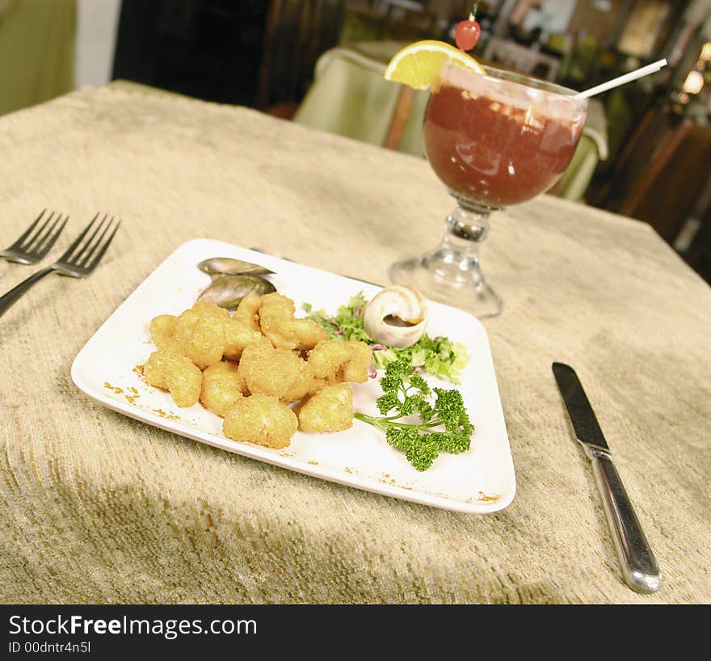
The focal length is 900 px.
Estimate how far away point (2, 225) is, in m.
0.656
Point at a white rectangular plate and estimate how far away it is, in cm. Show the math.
Pixel: (305, 449)
Endpoints: (104, 323), (511, 459)
Size in the image = √((511 - 104)² + (459 - 323)²) = 429 px
Real size ≈ 24.7 cm
Distance = focal length × real size / size in the image = 900 × 24.7 / 429 = 51.8 cm
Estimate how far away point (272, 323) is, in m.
0.563
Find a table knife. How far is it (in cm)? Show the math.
Pixel: (609, 487)
Endpoints: (561, 363), (649, 591)
Size in the image = √((649 - 561)² + (591 - 363)²) = 244 px
Real size ≈ 14.2 cm
Distance = focal length × real size / size in the image = 900 × 14.2 / 244 = 52.4 cm
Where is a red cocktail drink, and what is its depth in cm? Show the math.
Pixel: (489, 168)
Endpoints: (438, 299), (523, 76)
Size in the image = √((523 - 438)² + (299 - 76)²) = 239 px
Real size ≈ 18.5 cm
Distance = focal length × real size / size in the image = 900 × 18.5 / 239 = 69.7 cm
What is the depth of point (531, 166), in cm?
69.3
